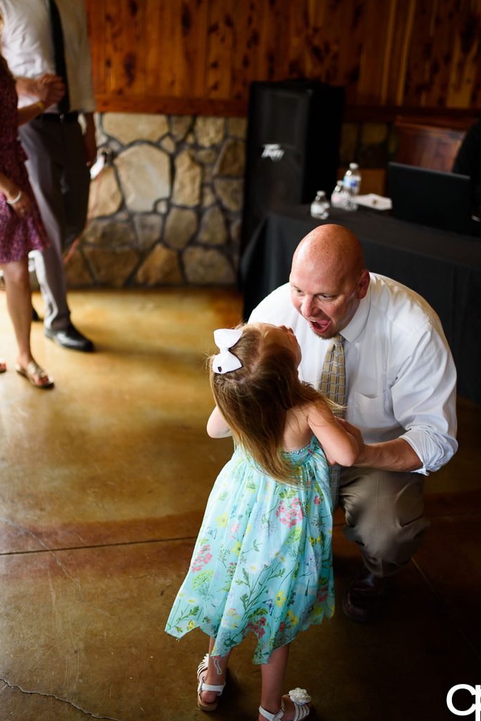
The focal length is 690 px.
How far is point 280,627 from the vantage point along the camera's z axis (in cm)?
145

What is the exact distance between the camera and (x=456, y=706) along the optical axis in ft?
5.33

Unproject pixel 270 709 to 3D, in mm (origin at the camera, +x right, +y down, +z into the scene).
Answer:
(66, 754, 1510)

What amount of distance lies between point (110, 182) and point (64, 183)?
0.73m

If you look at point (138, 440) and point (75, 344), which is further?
point (75, 344)

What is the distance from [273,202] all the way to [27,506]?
2.35 metres

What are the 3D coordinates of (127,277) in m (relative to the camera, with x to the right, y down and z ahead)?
(-0.71, -0.52, 4.26)

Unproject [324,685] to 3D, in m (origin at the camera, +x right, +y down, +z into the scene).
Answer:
(0.20, 0.77, 1.66)

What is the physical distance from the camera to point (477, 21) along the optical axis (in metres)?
4.32

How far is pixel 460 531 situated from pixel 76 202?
2324mm

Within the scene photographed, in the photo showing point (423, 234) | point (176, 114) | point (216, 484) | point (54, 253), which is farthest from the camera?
point (176, 114)

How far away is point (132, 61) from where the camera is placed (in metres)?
3.84

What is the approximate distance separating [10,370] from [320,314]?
1.89 meters

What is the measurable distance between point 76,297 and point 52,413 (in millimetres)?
1436

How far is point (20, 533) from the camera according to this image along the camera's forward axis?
2093mm

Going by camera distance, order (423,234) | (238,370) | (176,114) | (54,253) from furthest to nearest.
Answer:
1. (176,114)
2. (54,253)
3. (423,234)
4. (238,370)

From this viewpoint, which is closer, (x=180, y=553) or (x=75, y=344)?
(x=180, y=553)

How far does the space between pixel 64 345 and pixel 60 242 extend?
1.63 ft

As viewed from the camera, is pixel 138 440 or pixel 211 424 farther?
pixel 138 440

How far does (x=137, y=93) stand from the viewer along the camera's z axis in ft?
12.8

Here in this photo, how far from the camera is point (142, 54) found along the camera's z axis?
3.85m

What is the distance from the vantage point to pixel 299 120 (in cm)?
366

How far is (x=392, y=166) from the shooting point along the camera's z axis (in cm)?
267
